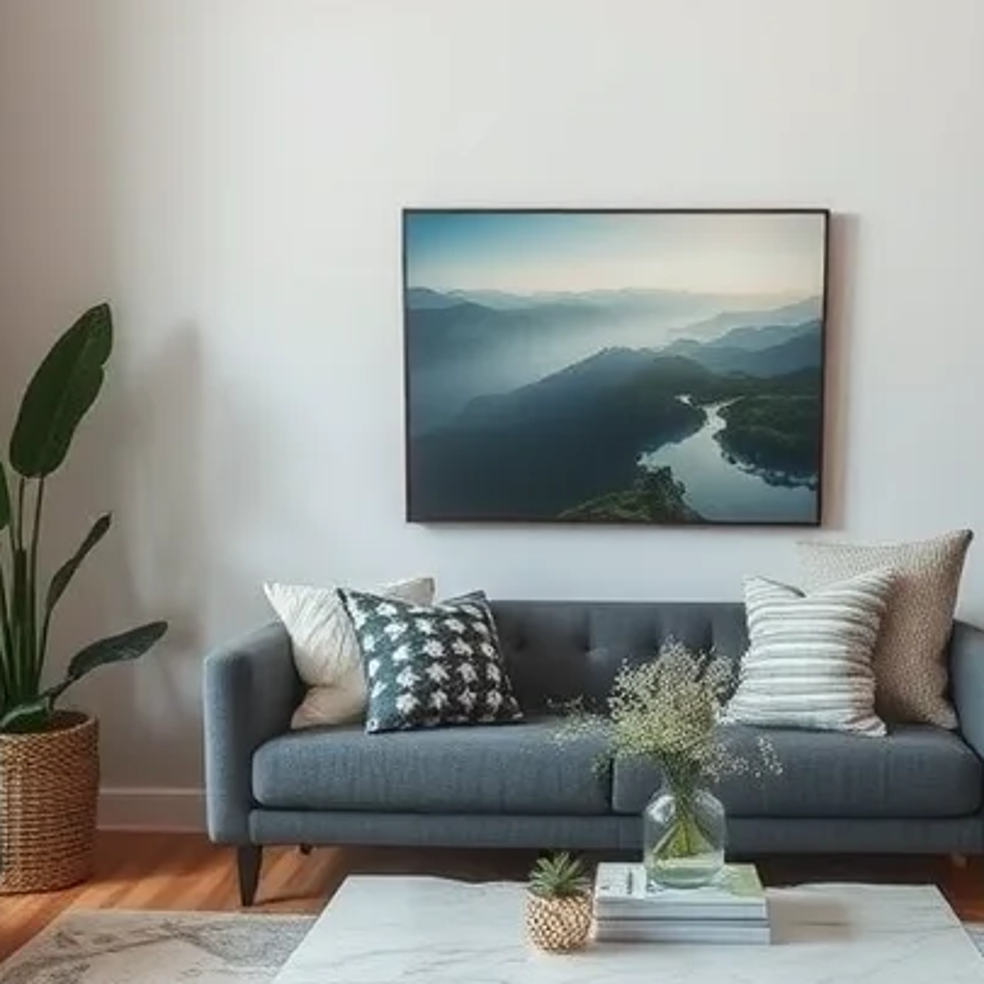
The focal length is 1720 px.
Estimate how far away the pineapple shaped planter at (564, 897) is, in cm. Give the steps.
Opposite edges: (560, 852), (560, 954)
Actual span ≈ 17.1 cm
Apparent span = 954 - 852 = 102 px
Depth = focal length × actual span / apparent span = 1720 × 17.1 / 102 = 288.4 cm
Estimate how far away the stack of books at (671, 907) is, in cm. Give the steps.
Opposite edges: (594, 901), (767, 903)
Actual span ≈ 30.1 cm
Apparent span = √((767 - 594)² + (903 - 901)²) = 173 px
Depth = focal length × actual span / apparent span = 1720 × 30.1 / 173 = 299.3 cm
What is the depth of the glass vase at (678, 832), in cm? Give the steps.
Opposite edges: (684, 787), (684, 891)
Actual span ≈ 18.6 cm
Apparent span = 891 - 787 = 104 px
Depth = focal length × actual span / apparent span = 1720 × 18.6 / 104 = 307.6 cm
